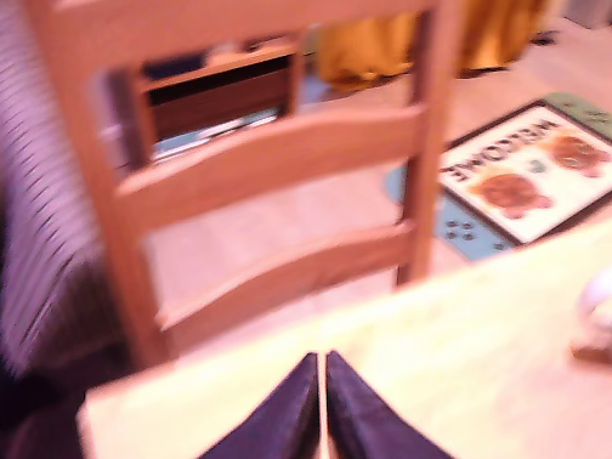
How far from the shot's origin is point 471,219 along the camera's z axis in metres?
1.452

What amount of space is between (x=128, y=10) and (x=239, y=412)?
24.3 centimetres

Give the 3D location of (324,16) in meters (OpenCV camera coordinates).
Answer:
(0.014, -0.156, 0.409)

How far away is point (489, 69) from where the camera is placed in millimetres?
1982

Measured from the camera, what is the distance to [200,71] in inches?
46.96

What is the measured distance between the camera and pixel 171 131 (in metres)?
1.248

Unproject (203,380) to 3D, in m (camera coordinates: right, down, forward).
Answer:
(-0.057, 0.085, 0.304)

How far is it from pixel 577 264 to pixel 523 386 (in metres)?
0.116

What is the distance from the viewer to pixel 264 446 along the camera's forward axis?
84 millimetres

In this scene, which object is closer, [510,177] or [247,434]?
[247,434]

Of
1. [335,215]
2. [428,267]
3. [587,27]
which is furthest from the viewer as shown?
[587,27]

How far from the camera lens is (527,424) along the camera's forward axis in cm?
29.5

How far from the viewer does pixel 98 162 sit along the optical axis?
374mm

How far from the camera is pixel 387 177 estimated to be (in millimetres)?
1568

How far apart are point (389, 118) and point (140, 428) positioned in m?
0.328

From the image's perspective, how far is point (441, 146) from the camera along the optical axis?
0.523 metres

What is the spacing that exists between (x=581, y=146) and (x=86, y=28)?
167.8 cm

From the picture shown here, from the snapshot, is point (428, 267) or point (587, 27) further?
point (587, 27)

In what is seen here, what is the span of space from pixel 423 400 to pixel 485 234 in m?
1.182

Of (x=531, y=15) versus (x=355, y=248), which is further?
(x=531, y=15)

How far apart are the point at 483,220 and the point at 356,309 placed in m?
1.190

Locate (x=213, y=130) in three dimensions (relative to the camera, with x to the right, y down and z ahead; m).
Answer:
(-0.220, -0.234, 1.303)

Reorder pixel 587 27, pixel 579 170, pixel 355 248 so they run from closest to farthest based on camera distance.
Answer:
pixel 355 248 → pixel 579 170 → pixel 587 27
